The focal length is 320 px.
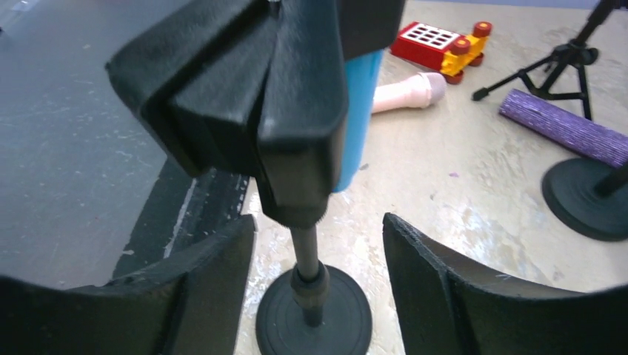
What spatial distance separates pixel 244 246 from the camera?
12.8cm

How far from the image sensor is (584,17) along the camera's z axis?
2.010 feet

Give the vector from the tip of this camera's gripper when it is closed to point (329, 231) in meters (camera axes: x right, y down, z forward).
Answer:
(0.013, 0.029, 0.212)

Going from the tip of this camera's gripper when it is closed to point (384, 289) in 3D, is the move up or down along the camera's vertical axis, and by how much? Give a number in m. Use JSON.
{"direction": "down", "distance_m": 0.083}

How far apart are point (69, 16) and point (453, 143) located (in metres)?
0.721

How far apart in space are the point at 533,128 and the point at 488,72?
0.134 metres

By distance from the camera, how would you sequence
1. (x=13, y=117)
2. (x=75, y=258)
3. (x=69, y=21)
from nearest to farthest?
(x=75, y=258) → (x=13, y=117) → (x=69, y=21)

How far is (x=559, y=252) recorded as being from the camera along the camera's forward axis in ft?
1.134

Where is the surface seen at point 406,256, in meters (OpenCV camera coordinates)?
(0.030, 0.026, 0.113)

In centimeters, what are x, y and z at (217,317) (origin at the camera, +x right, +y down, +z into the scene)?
(-3.0, 4.0, 9.4)

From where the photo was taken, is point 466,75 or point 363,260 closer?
point 363,260

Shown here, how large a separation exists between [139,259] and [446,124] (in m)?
0.418

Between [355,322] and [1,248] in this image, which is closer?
[355,322]

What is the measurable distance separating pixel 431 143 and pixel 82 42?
0.605 m

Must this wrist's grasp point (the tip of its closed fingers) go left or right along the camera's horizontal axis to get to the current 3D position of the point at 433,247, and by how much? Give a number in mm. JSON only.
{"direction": "right", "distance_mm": 38}

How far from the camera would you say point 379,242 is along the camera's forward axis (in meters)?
0.352

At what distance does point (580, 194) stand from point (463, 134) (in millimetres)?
150

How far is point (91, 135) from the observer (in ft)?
1.414

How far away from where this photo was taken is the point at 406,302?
0.367ft

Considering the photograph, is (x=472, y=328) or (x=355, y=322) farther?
(x=355, y=322)

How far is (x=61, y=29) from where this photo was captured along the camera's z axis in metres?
0.574

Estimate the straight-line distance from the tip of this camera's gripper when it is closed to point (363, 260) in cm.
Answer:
20.7

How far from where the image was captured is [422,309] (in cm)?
9.6

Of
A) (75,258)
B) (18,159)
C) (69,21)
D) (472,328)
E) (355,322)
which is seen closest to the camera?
(472,328)

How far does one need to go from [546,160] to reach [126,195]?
529 millimetres

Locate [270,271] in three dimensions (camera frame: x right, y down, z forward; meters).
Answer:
(-0.051, 0.093, 0.335)

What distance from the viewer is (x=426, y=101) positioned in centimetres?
44.3
